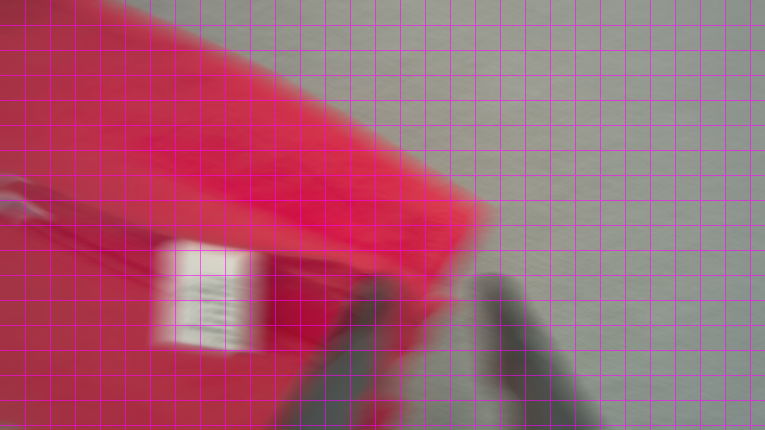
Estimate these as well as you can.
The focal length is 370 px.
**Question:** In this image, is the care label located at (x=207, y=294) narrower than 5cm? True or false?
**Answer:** True

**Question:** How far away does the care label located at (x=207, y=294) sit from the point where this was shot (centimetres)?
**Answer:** 12.3cm

